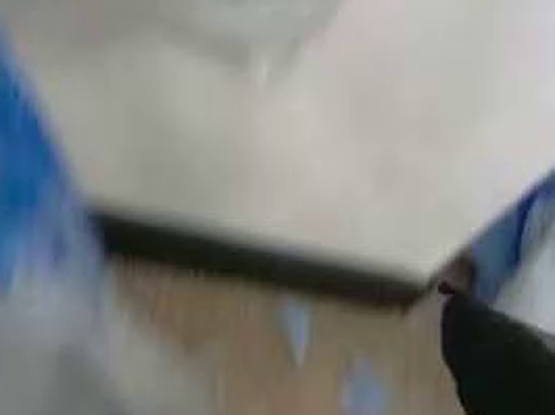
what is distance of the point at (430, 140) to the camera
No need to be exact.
65 cm from the camera.
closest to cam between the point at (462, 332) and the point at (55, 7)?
the point at (462, 332)
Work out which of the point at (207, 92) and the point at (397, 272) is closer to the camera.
The point at (207, 92) is in front.
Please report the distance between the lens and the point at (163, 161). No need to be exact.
Depth: 56 cm.
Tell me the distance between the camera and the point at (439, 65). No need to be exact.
Estimated at 59 cm.
